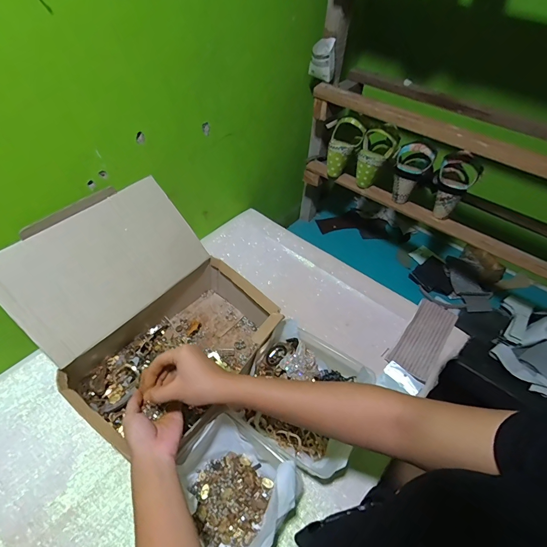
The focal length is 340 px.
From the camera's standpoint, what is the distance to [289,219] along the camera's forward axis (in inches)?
45.83

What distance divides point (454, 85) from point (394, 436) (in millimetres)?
1106

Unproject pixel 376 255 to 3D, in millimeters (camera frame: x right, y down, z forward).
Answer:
(336, -57, 1107)

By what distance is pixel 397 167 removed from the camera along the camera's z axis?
31.15 inches

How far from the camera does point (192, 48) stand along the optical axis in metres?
0.597

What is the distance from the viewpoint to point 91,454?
53.4cm

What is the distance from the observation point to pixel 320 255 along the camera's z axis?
2.754 feet

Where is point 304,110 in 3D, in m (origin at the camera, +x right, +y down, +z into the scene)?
(0.085, -0.441, 0.923)

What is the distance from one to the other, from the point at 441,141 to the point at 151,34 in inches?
23.25

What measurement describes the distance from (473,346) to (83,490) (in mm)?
877

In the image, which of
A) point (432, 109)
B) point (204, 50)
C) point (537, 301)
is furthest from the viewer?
point (537, 301)

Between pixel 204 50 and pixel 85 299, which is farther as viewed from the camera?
pixel 204 50

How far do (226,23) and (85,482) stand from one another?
0.810 meters

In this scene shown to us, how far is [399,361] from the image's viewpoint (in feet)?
2.189

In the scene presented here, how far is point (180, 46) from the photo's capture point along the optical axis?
1.890 ft

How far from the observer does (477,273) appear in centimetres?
101.3

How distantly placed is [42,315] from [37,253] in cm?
9.9

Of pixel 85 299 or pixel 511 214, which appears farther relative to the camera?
pixel 511 214

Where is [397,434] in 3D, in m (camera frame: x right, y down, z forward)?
(0.128, 0.166, 0.351)

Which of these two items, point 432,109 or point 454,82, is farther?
point 454,82

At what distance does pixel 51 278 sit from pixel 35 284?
0.074ft

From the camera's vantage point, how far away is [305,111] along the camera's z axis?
3.034ft

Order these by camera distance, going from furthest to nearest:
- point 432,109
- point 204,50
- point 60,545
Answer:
point 432,109
point 204,50
point 60,545
